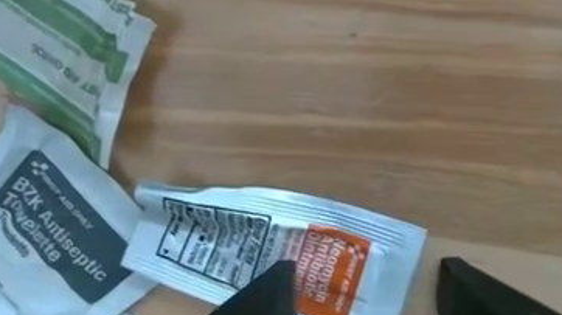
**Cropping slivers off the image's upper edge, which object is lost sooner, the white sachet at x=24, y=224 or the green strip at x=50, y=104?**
the green strip

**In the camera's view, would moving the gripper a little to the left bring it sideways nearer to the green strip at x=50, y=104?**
yes

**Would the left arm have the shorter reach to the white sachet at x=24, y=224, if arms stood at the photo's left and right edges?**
yes

